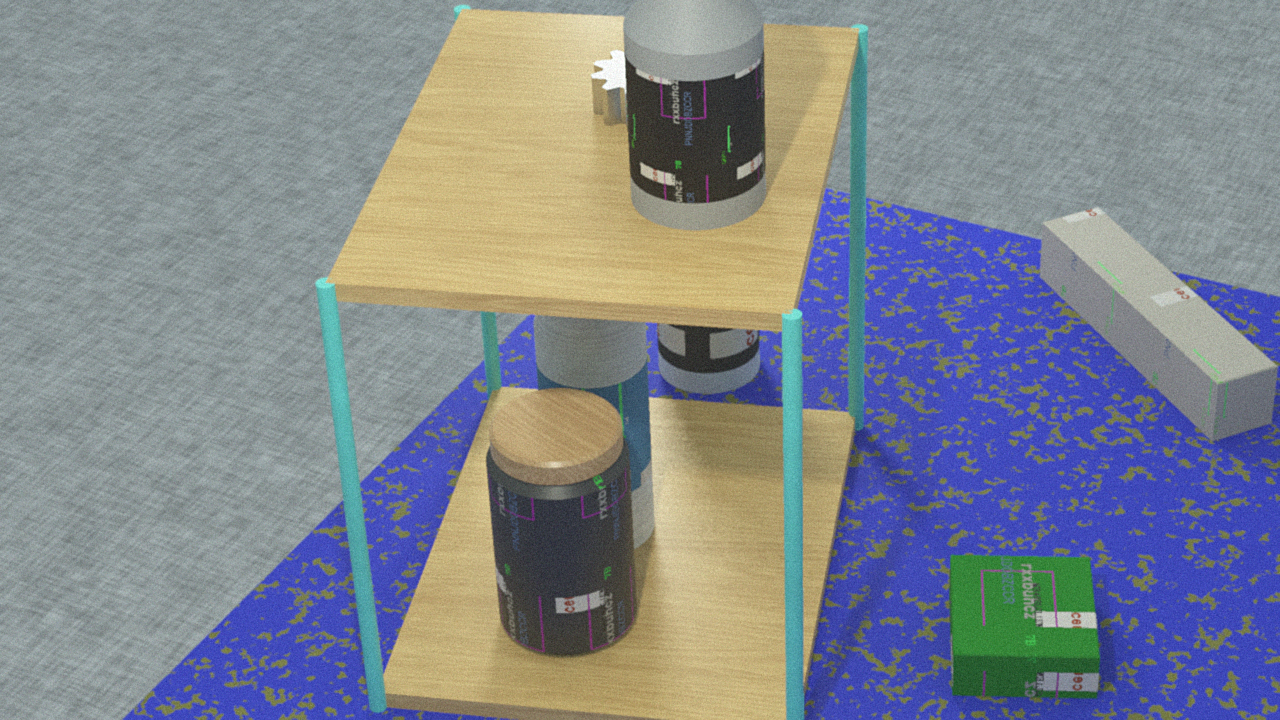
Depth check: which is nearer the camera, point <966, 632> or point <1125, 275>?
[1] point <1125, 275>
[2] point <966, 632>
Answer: [2] point <966, 632>
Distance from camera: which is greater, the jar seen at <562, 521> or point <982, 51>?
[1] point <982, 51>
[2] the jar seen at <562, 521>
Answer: [1] point <982, 51>
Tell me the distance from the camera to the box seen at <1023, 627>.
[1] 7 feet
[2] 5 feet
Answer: [2] 5 feet
